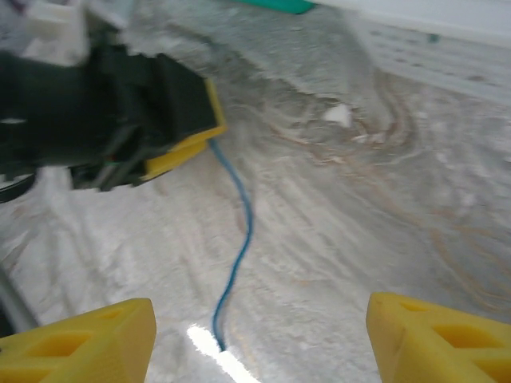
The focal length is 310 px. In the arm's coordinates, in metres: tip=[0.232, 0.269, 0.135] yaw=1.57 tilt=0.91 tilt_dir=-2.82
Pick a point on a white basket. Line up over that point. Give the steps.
White basket: pixel (455, 36)
Spot straight below the gripper: (333, 316)
Error right in the image: about 0.076 m
Error up in the image: about 0.094 m
Image right, in the arm's axes = (cos(yaw), sin(yaw)) = (cos(1.57), sin(1.57)) = (0.001, 1.000)
Image up, in the arm's axes = (-sin(yaw), cos(yaw)) = (-1.000, 0.001)
Move = error right * image right + error up * image up = 0.076 * (0.001, 1.000) + 0.094 * (-1.000, 0.001) = (-0.094, 0.076) m
Target = tip + move = (0.232, 0.269) + (-0.094, 0.076) = (0.138, 0.345) m
Length of the move = sqrt((-0.094)^2 + 0.076^2) = 0.121 m
Lined up before the move (within 0.02 m)? 0.121 >= 0.02, so no
